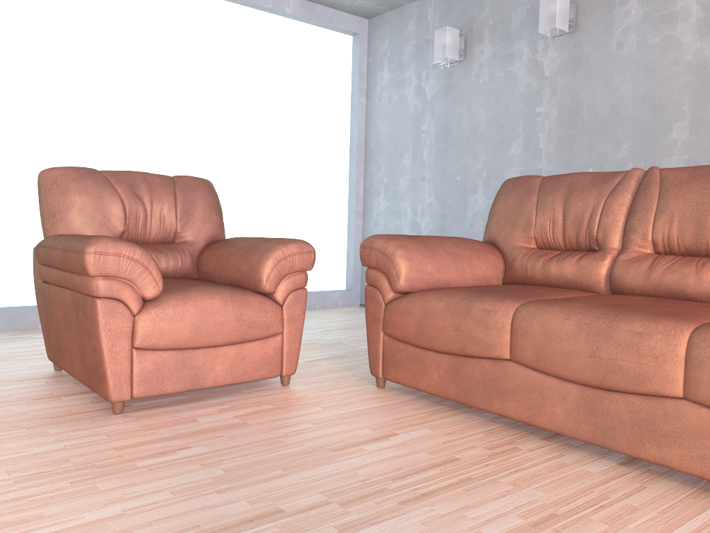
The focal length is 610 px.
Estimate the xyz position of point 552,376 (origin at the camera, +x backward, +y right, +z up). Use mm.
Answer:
(-1951, 626, -349)

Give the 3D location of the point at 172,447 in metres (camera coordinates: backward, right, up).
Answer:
(-1.86, -0.55, -0.55)

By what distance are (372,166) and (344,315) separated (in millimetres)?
1341

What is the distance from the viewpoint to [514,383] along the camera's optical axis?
2.05 metres

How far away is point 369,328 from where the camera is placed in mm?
2627

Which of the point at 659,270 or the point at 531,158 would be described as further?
the point at 531,158

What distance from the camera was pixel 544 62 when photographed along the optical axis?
3.93 meters

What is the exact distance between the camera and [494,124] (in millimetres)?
4252

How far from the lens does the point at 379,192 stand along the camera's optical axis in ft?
17.0

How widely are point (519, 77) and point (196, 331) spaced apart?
2883mm

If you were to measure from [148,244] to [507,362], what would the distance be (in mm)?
1716

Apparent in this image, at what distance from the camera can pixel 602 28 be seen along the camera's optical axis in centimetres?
363

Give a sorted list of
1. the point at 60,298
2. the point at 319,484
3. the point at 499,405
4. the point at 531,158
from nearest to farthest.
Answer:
the point at 319,484 < the point at 499,405 < the point at 60,298 < the point at 531,158

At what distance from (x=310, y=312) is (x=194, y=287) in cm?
255

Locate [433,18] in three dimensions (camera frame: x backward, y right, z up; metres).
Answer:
(-4.68, 0.60, 1.89)

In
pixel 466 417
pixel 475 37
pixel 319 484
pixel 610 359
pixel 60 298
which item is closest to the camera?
pixel 319 484

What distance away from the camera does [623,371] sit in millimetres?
1736

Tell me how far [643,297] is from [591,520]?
40.0 inches

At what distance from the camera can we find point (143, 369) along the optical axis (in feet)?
7.17

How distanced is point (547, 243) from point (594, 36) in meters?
1.65

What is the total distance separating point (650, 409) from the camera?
170 cm

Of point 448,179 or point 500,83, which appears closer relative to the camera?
point 500,83

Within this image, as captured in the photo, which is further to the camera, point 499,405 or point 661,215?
point 661,215
